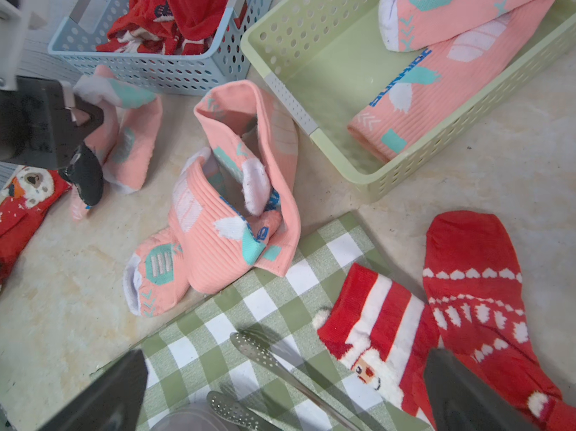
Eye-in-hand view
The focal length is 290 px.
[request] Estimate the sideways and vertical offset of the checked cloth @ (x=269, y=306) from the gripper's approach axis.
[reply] 1.9 centimeters to the left; 12.5 centimeters down
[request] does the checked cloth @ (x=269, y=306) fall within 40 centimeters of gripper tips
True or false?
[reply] true
